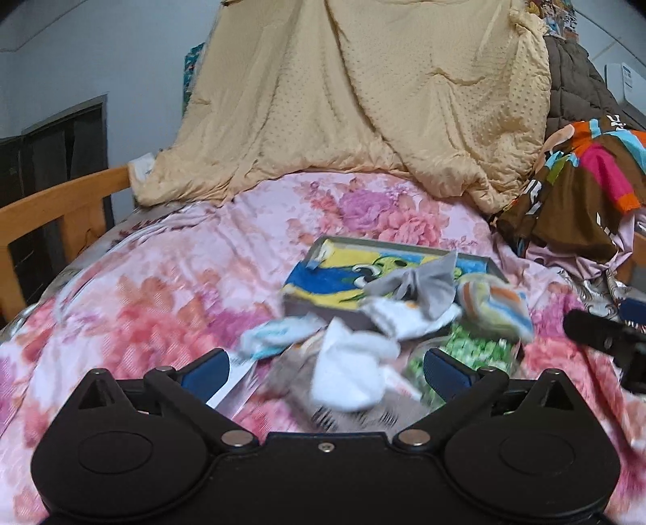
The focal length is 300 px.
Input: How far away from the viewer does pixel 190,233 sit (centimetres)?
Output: 47.5
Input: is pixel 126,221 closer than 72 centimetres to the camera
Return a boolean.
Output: true
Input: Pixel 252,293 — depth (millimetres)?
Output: 439
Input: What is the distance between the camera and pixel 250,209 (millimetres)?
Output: 650
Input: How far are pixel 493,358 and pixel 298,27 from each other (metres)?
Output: 1.071
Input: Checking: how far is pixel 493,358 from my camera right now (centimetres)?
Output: 29.1
